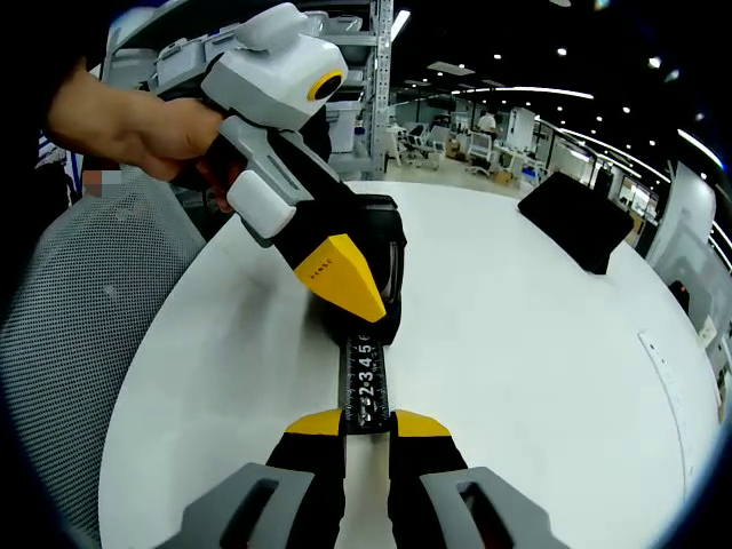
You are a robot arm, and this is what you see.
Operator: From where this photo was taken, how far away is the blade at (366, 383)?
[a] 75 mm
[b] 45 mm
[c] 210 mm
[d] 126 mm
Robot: [d] 126 mm
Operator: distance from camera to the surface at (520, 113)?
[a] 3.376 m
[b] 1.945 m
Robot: [a] 3.376 m
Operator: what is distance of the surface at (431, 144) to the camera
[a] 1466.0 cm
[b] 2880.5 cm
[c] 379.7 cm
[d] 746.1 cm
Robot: [c] 379.7 cm
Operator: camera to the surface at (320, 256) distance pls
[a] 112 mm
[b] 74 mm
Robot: [a] 112 mm
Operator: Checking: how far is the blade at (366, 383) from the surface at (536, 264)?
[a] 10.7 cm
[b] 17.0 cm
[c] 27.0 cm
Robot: [c] 27.0 cm
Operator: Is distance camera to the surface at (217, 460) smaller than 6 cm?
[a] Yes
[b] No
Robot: [b] No
